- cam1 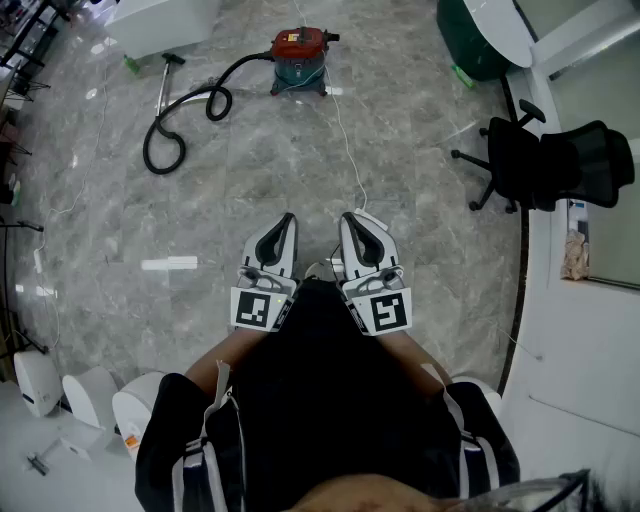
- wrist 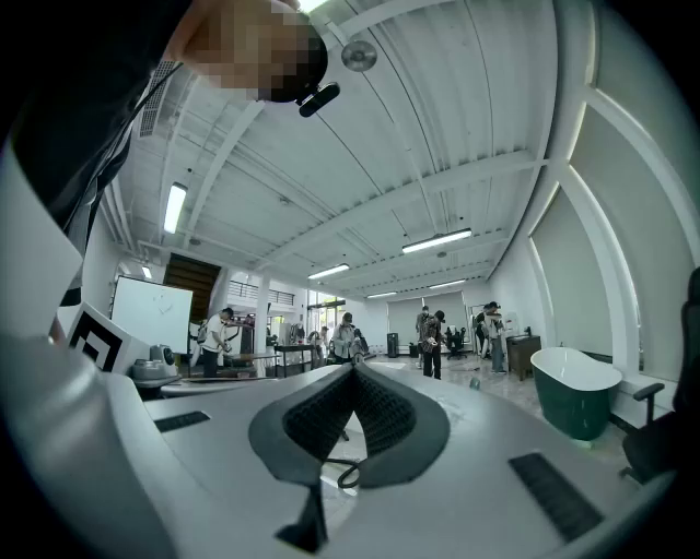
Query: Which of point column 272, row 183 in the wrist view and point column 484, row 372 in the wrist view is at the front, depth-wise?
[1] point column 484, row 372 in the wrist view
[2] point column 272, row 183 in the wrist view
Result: [2]
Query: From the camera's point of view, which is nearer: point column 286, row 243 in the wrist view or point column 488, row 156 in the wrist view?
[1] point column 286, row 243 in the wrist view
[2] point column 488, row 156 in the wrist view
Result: [2]
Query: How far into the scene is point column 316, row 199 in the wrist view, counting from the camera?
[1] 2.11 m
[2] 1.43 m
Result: [1]
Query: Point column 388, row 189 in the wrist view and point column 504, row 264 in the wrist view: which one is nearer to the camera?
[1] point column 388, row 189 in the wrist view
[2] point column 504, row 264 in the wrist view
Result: [1]
